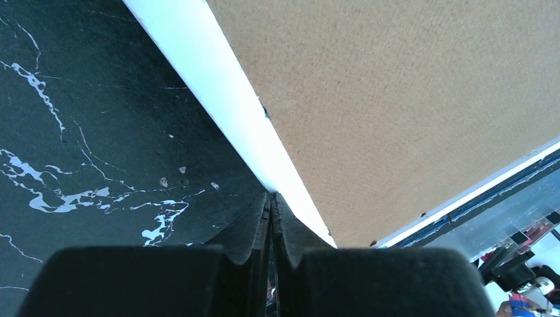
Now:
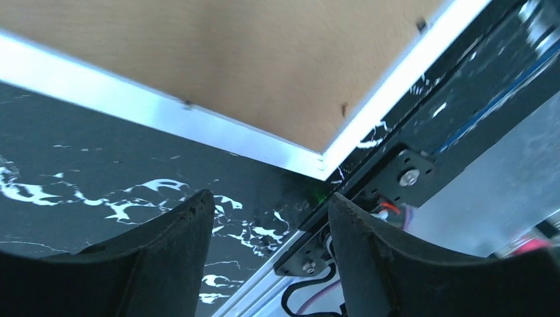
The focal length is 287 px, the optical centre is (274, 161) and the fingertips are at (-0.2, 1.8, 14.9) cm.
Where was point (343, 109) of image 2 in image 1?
[372, 244]
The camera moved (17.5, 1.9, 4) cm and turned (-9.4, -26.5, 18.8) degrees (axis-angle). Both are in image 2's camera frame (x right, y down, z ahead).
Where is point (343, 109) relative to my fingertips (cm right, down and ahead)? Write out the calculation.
Same point in image 1: (372, 244)
Lens distortion: small
Without the rotation = (372, 244) rotated by (9.4, 26.5, -18.8) degrees = (580, 141)
Parallax in x = 580 - 343 = 237 px
Pixels from centre = 580 - 274 = 306 px
Depth = (focal length * move right - pixels from centre * move ahead) / parallax = (287 * 17.5 - 306 * 4) / 237 = (5022.5 - 1224) / 237 = 3798.5 / 237 = 16.0 cm
Right of the camera = (x - centre x) * depth / focal length = (343 - 274) * 16.0 / 287 = 3.8 cm
Down from the camera = (y - centre y) * depth / focal length = (109 - 161) * 16.0 / 287 = -2.9 cm
Offset = (right, down, depth) - fingertips = (3.8, -2.9, 16.0) - (-0.2, 1.8, 14.9) = (4.0, -4.7, 1.1) cm
If I closed now, would that point be between the fingertips? no
